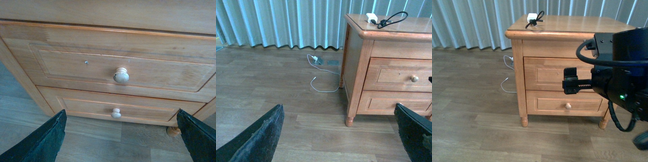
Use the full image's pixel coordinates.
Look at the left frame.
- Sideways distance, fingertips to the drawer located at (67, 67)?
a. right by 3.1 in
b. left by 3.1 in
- b.
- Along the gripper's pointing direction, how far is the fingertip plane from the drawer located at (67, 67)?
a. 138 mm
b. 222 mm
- a.
